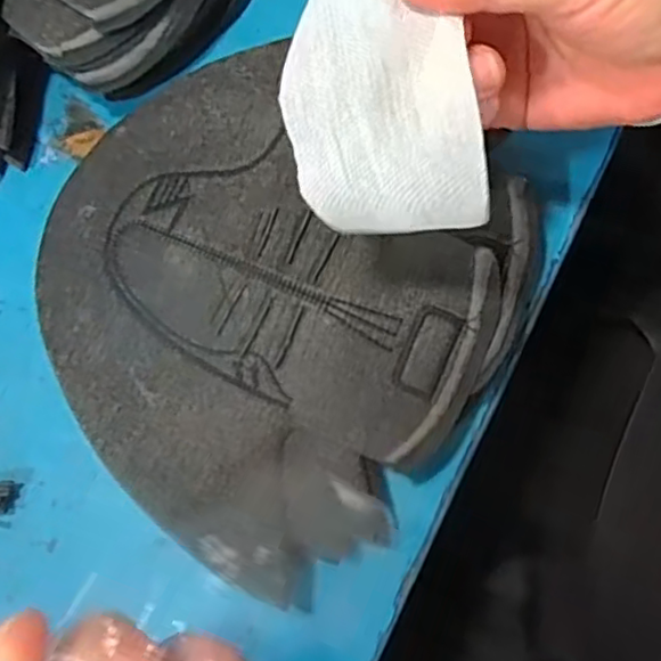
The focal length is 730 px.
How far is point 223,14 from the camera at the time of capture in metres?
0.342

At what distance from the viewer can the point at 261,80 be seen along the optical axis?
30.0cm

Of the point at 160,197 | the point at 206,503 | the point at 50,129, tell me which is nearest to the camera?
the point at 206,503

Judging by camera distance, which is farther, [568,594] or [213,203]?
[568,594]

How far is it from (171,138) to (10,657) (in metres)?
0.195

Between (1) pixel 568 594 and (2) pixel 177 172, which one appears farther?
(1) pixel 568 594

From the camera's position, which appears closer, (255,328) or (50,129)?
(255,328)

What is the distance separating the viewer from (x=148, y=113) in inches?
12.20

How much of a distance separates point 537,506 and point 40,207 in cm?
29.0

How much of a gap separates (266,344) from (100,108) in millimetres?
153

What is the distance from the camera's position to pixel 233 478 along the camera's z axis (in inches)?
10.68

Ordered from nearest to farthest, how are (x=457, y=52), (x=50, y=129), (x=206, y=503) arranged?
1. (x=457, y=52)
2. (x=206, y=503)
3. (x=50, y=129)

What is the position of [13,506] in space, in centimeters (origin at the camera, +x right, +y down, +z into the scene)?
(-12.7, 7.0, 31.2)

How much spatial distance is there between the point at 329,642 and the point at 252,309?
128 millimetres

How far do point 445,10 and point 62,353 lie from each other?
19.1cm

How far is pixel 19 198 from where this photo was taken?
1.121ft

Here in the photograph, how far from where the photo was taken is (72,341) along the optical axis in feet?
0.956

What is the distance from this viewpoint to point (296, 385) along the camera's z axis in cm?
27.5

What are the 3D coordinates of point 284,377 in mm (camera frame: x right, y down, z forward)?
(-17, 17, 276)

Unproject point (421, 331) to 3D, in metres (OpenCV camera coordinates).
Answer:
(0.034, 0.000, 0.275)

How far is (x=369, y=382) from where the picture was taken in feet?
0.897

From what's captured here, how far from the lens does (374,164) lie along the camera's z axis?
0.209 meters

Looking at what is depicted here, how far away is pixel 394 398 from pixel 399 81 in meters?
0.119
